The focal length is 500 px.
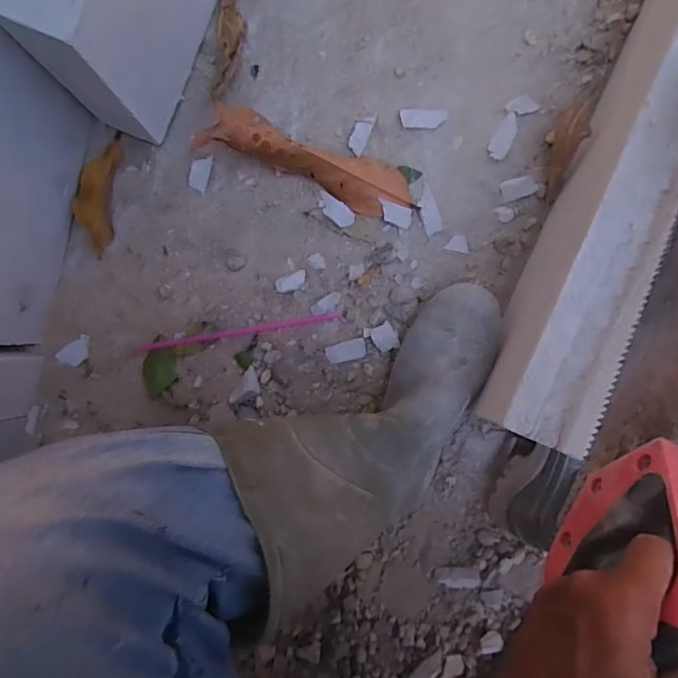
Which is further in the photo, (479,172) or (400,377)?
(479,172)

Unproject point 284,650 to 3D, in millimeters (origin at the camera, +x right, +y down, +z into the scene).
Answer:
(-66, 384, 591)

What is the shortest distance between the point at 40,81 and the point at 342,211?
0.327m

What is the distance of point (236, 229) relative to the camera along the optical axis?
60.5 centimetres

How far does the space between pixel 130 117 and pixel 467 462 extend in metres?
0.548

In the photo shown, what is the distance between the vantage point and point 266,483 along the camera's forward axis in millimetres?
321

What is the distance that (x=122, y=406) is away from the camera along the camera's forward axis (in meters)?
0.600

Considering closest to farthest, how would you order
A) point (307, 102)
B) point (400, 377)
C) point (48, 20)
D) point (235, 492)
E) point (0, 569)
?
point (0, 569)
point (235, 492)
point (48, 20)
point (400, 377)
point (307, 102)

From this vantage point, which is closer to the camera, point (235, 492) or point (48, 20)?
point (235, 492)

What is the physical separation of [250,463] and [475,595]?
1.381 feet

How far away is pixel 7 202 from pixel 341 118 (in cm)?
36.7

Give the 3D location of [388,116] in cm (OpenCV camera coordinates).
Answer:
(5.9, -25.9, 59.4)

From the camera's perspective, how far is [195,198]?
1.999 ft

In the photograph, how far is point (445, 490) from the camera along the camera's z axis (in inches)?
23.84

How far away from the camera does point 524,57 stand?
0.615m

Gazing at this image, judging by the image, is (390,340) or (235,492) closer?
(235,492)

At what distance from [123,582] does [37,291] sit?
450 mm

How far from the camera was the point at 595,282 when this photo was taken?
1.376ft

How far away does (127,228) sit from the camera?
24.34 inches

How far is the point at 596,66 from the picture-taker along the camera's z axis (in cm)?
61.3

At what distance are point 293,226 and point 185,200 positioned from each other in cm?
13.8

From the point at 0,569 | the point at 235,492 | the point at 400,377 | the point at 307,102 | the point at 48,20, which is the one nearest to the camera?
the point at 0,569

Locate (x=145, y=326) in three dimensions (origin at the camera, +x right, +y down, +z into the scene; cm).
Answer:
(-23.6, -1.5, 60.6)
